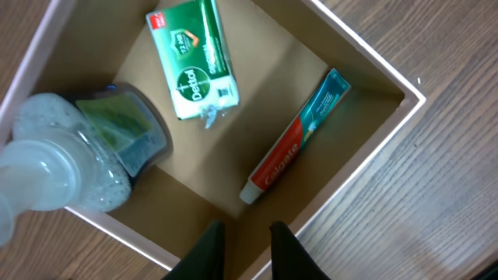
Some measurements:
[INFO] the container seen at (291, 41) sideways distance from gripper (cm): right by 3.7
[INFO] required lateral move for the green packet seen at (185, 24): left
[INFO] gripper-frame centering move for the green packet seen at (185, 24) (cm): left by 5.0, up by 6.8
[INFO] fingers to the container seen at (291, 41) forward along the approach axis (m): 0.169
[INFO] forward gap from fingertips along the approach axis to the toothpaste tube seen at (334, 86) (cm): 15.7
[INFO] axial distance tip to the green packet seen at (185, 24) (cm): 14.4
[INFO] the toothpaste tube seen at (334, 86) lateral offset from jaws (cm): right by 7.7
